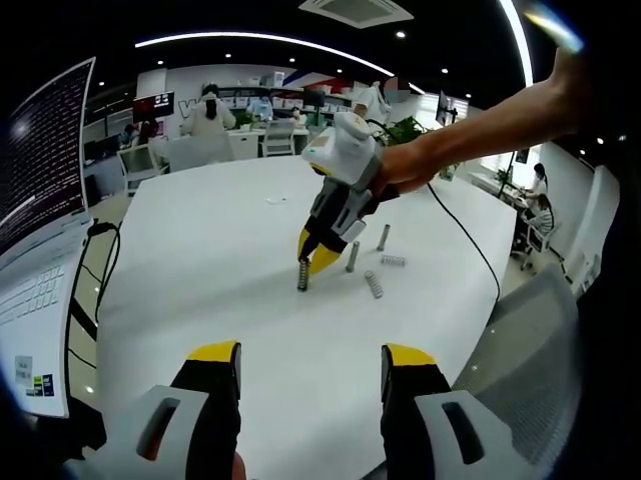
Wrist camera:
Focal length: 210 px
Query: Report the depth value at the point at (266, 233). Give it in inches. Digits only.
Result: 17.6
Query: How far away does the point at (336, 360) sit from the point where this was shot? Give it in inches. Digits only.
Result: 9.1
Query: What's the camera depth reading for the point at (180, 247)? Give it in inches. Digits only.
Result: 14.7
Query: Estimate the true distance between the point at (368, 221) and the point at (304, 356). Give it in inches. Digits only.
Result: 15.8
